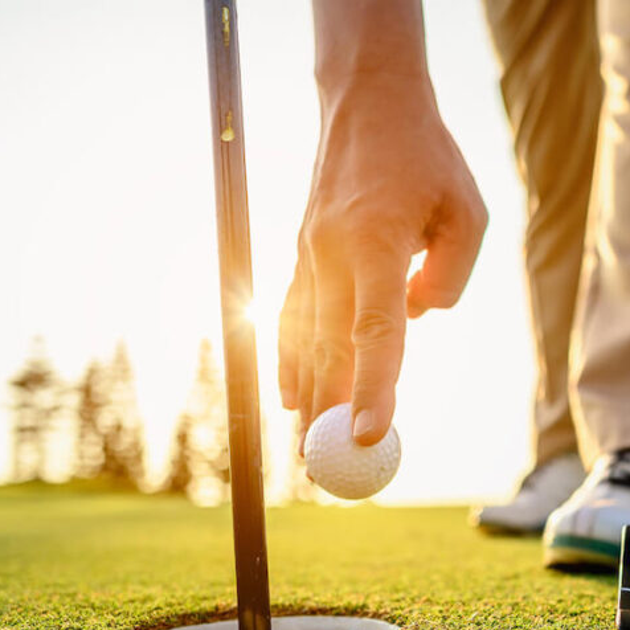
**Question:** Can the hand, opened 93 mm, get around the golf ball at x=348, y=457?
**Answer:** yes

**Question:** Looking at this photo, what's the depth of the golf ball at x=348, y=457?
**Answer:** 487 mm, roughly.

